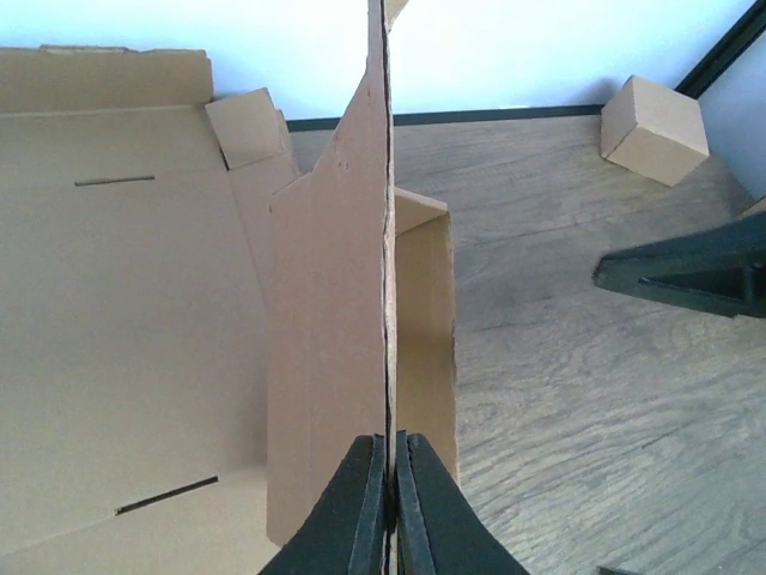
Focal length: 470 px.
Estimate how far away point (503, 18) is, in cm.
49.4
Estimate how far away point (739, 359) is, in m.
0.495
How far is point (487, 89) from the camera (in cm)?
58.1
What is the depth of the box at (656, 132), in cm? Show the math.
Physical size: about 14.9 cm
Edge pixels: (603, 108), (707, 155)
Size in pixels = sqrt((707 - 603)^2 + (155 - 108)^2) = 114 px
Distance from the camera = focal length * physical size / size in pixels = 470 * 14.9 / 114 = 61.4 cm
